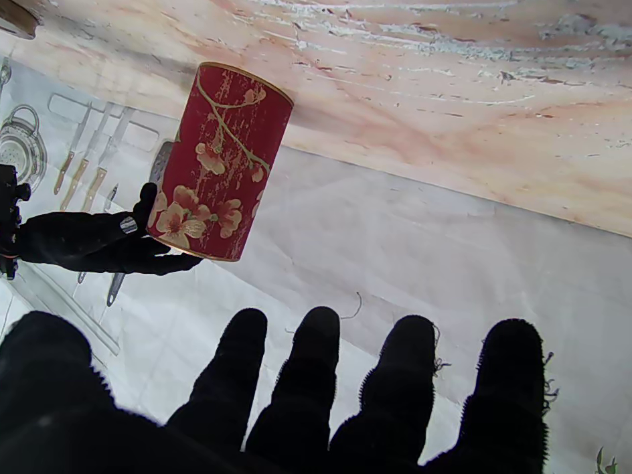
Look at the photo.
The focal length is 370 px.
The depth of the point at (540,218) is 47.3cm.
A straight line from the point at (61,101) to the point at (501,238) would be 101.9cm long.
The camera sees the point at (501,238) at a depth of 48.1cm.
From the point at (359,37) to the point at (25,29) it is 37.9cm.
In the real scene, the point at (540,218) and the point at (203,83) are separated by 41.7cm, point to point.
